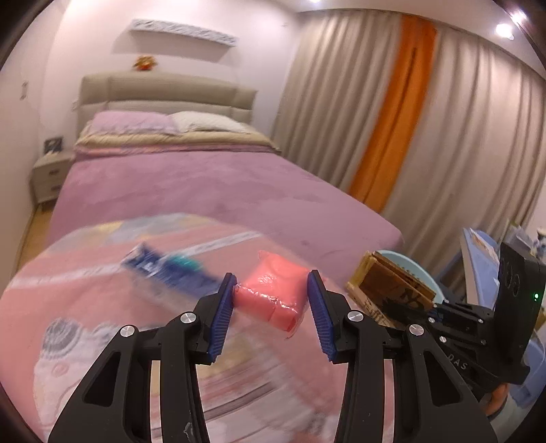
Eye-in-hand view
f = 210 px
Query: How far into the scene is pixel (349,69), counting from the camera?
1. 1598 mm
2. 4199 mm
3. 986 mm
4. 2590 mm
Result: 1. 1598 mm
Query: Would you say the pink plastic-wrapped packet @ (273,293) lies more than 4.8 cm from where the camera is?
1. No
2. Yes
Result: 2. Yes
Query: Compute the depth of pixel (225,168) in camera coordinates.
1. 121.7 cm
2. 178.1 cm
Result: 1. 121.7 cm
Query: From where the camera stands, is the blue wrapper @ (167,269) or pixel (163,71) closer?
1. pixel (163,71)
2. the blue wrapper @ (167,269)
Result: 2. the blue wrapper @ (167,269)
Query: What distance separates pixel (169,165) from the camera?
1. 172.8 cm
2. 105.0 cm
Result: 2. 105.0 cm
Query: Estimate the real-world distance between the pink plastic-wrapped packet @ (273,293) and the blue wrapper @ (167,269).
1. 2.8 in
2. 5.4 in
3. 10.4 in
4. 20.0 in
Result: 2. 5.4 in
